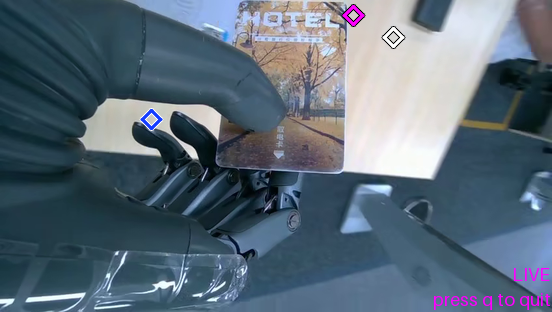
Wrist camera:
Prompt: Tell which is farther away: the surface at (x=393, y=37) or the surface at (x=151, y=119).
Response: The surface at (x=393, y=37).

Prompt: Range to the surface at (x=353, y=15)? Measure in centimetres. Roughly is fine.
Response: About 33 centimetres.

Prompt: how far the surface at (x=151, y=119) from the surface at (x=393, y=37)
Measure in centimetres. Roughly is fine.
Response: About 32 centimetres.

